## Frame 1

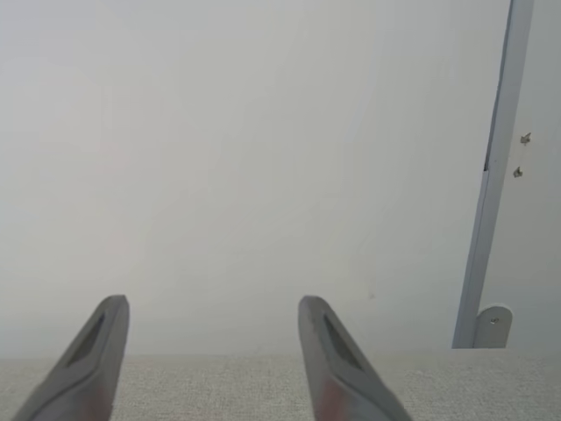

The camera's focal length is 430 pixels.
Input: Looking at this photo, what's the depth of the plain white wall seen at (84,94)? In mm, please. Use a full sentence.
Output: The range from the camera to the plain white wall seen at (84,94) is 404 millimetres.
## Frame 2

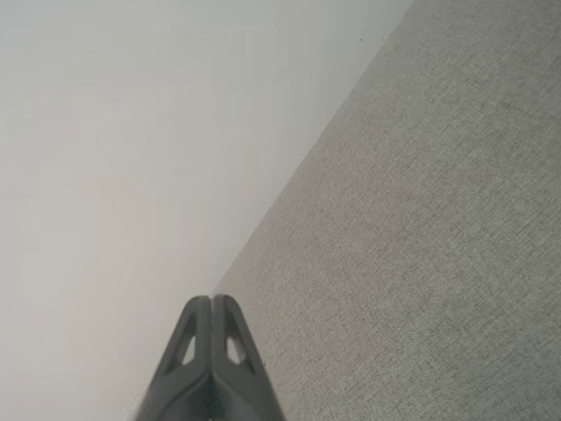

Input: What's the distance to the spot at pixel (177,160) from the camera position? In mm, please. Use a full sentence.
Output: As far as I can tell, the spot at pixel (177,160) is 563 millimetres from the camera.
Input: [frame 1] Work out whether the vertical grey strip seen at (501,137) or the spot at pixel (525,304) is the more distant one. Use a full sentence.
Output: Of the vertical grey strip seen at (501,137) and the spot at pixel (525,304), the one sitting further away is the spot at pixel (525,304).
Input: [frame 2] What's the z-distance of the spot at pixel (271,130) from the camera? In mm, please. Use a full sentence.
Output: The spot at pixel (271,130) lies at roughly 590 millimetres from the camera.
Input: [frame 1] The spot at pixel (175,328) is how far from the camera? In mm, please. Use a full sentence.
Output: Measured from the camera, the spot at pixel (175,328) is 507 millimetres away.
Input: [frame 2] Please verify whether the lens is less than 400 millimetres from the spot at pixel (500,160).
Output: Yep.
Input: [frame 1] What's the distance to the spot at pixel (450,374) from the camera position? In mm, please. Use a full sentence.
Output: The image puts the spot at pixel (450,374) at a depth of 338 millimetres.
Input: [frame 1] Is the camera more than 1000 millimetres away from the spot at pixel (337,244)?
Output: Nope.
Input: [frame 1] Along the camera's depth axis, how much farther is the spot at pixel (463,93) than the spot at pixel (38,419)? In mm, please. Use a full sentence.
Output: Measured from the camera, the spot at pixel (463,93) sits behind the spot at pixel (38,419) by 390 millimetres.
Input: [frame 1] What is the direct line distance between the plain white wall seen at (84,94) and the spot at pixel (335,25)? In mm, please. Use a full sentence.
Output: The real-world distance between the plain white wall seen at (84,94) and the spot at pixel (335,25) is approximately 246 millimetres.
